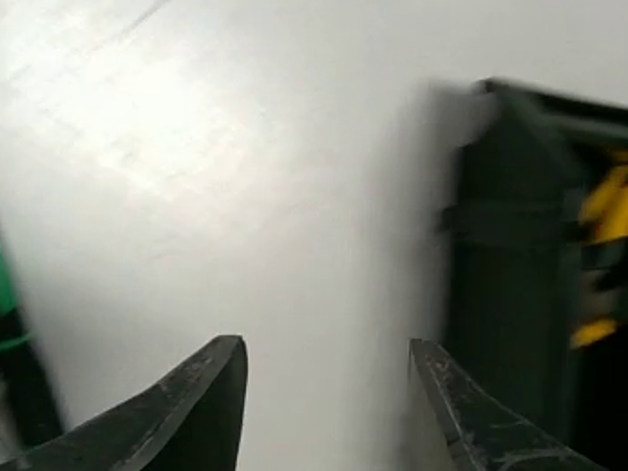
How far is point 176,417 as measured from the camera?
3.86 inches

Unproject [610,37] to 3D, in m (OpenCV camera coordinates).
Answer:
(0.143, -0.095, 0.339)

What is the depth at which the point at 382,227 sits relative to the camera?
292 millimetres

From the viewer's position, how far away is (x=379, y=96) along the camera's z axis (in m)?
0.28

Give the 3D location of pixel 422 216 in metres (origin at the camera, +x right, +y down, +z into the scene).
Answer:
(0.046, -0.008, 0.301)

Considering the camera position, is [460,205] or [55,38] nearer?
[55,38]

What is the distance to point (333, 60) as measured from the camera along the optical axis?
27.3cm

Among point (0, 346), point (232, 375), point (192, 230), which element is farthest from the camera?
point (192, 230)

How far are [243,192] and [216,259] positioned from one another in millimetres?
26

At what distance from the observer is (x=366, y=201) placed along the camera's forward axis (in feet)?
0.94

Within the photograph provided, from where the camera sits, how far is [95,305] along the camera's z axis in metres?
0.24

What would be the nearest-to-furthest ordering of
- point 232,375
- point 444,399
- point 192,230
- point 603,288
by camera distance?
point 444,399 → point 232,375 → point 192,230 → point 603,288

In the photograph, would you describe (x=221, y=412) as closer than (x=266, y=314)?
Yes

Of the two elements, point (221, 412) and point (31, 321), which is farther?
point (31, 321)

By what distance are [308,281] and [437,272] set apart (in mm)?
62

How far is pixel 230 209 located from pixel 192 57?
54mm

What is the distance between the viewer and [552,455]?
82mm

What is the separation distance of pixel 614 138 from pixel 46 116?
21.6 centimetres

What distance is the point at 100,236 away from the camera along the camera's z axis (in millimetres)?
241

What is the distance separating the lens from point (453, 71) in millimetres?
299

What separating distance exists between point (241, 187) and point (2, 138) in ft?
0.26

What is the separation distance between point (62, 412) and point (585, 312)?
20.5 centimetres

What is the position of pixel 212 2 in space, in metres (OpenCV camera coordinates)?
(-0.034, -0.079, 0.250)
